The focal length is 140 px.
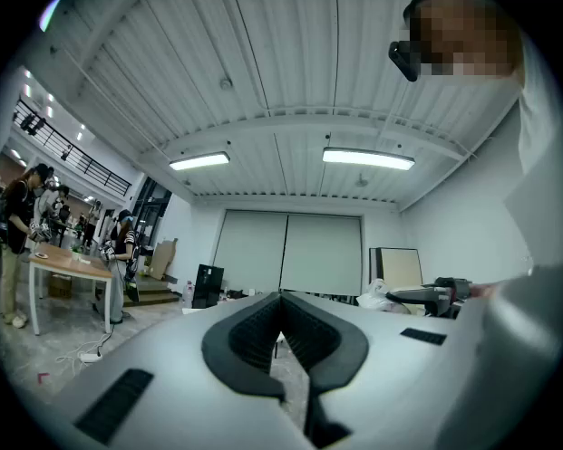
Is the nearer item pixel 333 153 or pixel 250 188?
pixel 333 153

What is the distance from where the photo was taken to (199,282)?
8.131ft

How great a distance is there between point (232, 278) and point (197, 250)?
1269 mm

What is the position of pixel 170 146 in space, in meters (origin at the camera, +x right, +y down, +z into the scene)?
(-1.838, -1.324, 1.728)

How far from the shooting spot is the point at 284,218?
3.506 metres

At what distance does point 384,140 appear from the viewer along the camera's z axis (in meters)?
1.455

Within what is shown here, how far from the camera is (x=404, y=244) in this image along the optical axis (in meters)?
2.667

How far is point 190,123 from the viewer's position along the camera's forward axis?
4.954ft

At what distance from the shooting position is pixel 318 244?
318.8cm

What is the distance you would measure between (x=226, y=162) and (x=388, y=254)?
3.362m

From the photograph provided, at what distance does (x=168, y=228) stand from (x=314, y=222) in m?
4.575

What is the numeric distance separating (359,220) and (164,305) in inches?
196.84

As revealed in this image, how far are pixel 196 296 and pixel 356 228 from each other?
3976 mm

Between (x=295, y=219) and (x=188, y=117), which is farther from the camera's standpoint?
(x=295, y=219)

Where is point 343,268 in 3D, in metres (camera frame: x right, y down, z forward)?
(1.418, 1.000, 2.931)

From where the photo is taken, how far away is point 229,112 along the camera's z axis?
4.592 ft

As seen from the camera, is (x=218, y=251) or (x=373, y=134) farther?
(x=218, y=251)

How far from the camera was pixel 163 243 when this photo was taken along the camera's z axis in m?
3.547

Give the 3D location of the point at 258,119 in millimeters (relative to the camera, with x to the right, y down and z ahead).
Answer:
(-277, -1307, 1449)

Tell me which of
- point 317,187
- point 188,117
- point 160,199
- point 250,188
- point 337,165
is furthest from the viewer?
point 160,199

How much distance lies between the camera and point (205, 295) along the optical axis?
7.820 ft

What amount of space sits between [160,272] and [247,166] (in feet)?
12.448

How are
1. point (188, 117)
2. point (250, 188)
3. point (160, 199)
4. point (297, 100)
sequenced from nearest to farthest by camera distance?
point (297, 100) < point (188, 117) < point (250, 188) < point (160, 199)
